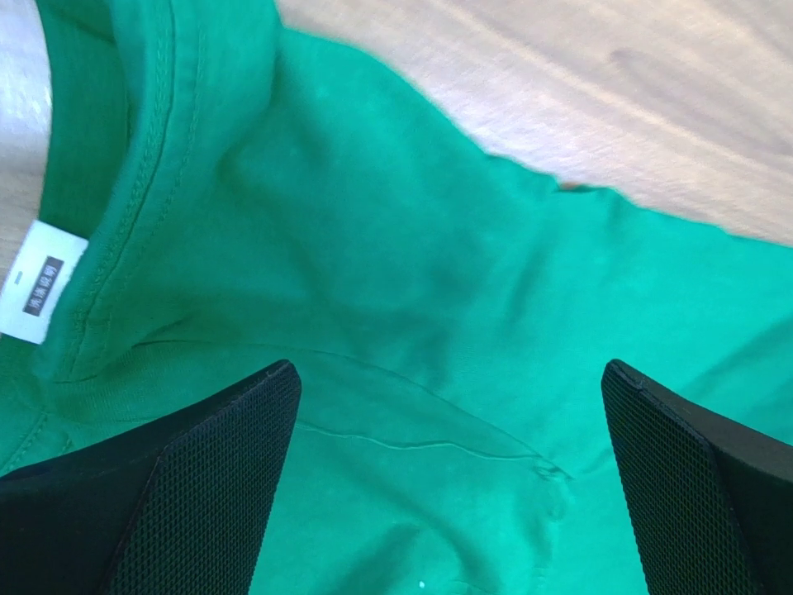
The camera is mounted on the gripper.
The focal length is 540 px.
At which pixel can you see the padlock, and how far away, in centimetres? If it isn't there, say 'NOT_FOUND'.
NOT_FOUND
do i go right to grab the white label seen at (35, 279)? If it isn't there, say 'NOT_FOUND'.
no
